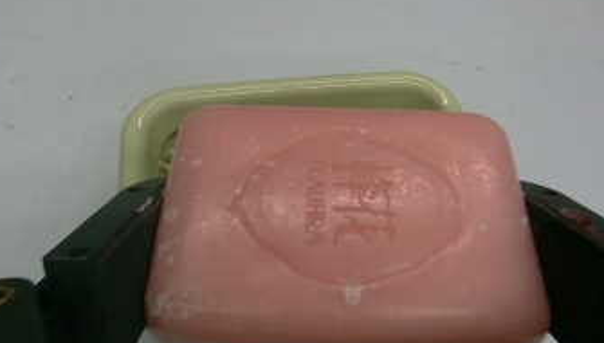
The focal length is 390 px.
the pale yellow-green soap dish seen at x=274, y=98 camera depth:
14.4 centimetres
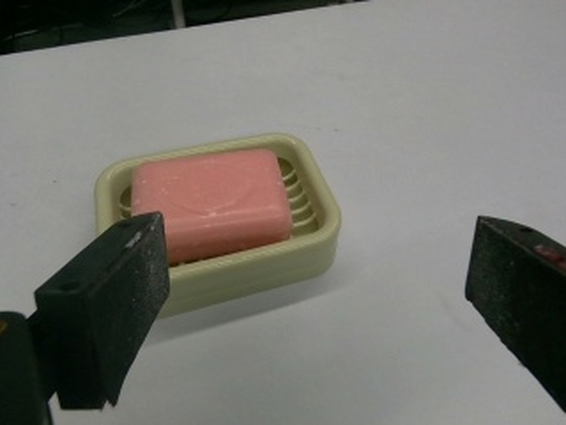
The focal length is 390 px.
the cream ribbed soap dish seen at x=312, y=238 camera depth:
19.2 centimetres
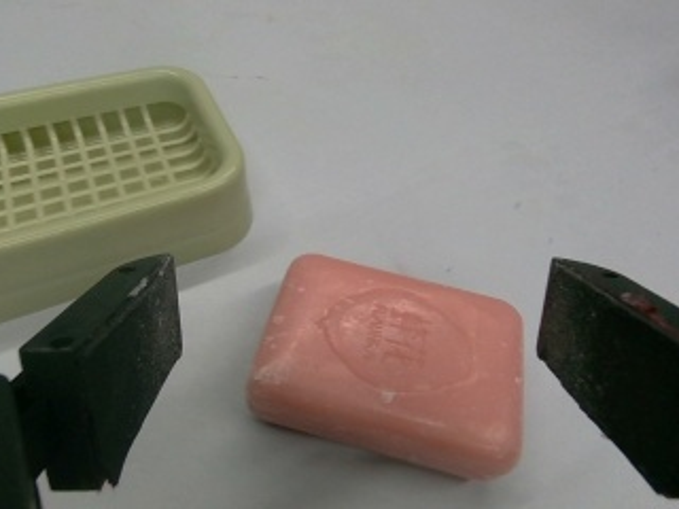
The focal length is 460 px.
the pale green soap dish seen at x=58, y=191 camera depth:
17.0 centimetres
